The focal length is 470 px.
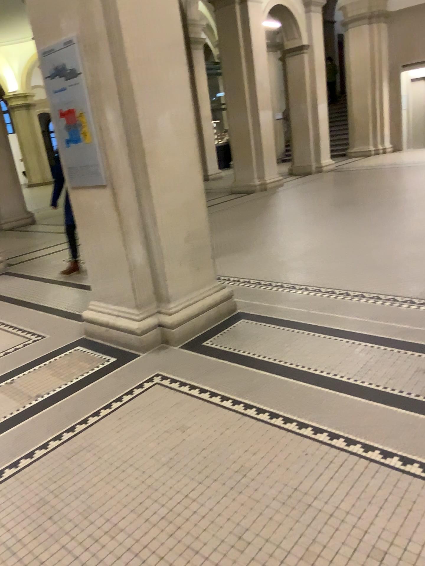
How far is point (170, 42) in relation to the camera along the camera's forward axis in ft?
10.3

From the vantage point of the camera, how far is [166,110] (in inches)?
125

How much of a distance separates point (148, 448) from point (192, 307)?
1.36 metres

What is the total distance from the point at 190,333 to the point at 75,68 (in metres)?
1.93

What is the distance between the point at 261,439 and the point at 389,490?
23.7 inches

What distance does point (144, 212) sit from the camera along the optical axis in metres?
3.19

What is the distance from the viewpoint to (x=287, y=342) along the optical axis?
3125 millimetres

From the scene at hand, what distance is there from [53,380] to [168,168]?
1625 mm

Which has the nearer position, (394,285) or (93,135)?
(93,135)

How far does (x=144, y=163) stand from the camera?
122 inches

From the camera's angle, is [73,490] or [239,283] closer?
[73,490]

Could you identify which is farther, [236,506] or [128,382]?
[128,382]

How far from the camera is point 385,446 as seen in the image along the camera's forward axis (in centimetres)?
203

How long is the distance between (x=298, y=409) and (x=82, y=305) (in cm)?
282

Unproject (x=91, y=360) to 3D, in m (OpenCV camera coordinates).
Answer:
(-0.85, 0.59, 3.29)

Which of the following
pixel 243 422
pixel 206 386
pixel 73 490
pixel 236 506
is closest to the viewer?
pixel 236 506

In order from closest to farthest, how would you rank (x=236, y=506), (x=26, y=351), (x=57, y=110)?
(x=236, y=506) → (x=57, y=110) → (x=26, y=351)

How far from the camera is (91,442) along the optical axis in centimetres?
235

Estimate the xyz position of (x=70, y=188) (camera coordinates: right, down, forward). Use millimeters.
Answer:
(-1000, -633, 3326)

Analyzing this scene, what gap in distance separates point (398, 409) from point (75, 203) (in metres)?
2.50

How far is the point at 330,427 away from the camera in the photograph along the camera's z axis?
2209 mm

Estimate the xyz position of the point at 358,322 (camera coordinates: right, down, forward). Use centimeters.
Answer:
(103, 32, 329)

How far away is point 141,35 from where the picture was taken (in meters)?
2.96
